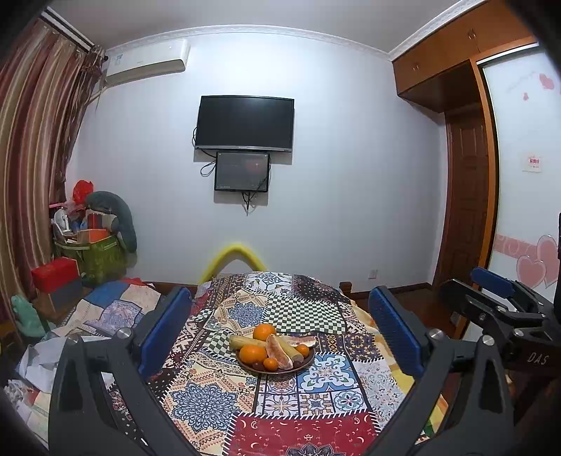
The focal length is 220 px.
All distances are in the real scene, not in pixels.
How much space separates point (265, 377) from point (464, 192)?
89.93 inches

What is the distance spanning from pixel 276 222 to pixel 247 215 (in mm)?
232

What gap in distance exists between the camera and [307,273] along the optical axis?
70.85 inches

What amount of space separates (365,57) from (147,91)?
82.17 inches

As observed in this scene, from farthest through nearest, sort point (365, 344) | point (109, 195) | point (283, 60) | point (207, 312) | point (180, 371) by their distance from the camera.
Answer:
point (283, 60) → point (109, 195) → point (207, 312) → point (365, 344) → point (180, 371)

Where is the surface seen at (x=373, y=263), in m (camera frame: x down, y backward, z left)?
(0.348, -1.882, -0.868)

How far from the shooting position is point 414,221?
6.147ft

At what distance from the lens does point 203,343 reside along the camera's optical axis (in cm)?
47.4

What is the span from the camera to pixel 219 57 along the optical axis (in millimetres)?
1377

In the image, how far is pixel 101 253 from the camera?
115.8 centimetres

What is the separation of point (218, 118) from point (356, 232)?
1454 millimetres

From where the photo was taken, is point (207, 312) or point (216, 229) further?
point (216, 229)

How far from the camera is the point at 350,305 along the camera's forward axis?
2.614 ft

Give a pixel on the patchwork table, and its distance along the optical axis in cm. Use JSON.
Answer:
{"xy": [210, 396], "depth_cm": 30.7}

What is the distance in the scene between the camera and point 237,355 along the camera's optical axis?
44.6cm

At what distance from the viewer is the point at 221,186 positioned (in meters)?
1.504

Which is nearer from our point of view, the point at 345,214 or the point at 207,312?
the point at 207,312

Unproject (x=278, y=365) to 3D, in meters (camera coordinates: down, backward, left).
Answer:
(0.309, -0.407, 0.006)
